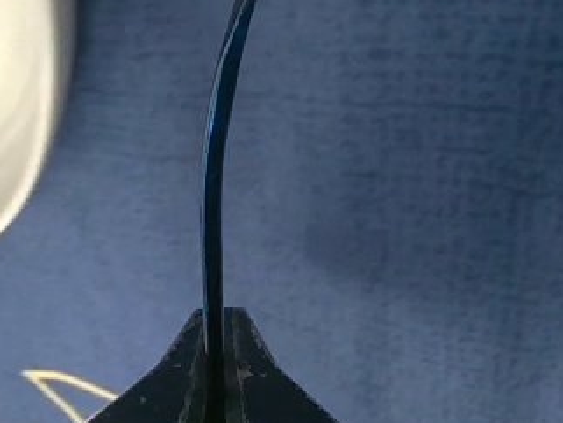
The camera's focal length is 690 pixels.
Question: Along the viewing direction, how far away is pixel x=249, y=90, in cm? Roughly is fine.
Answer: around 14 centimeters

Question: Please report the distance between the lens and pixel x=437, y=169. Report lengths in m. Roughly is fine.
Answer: around 0.13 meters

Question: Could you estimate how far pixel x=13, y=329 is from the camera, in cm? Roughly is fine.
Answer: around 24 centimeters

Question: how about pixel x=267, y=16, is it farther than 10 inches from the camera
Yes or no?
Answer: no

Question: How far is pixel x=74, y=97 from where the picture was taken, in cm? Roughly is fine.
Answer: around 16 centimeters

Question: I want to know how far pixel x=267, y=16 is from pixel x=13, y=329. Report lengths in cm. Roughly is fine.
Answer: around 16 centimeters

